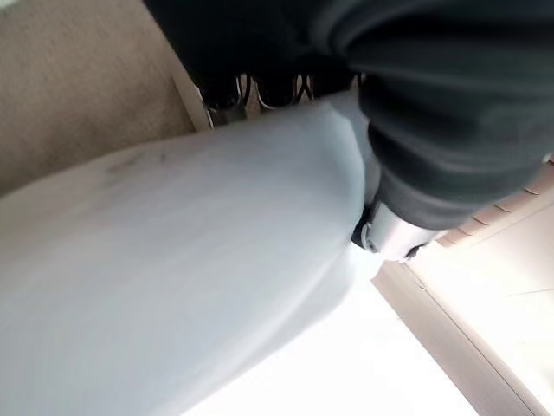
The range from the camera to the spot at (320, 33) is seven inches.
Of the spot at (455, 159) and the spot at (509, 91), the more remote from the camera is the spot at (455, 159).
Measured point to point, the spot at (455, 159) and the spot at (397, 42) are three inches apart.
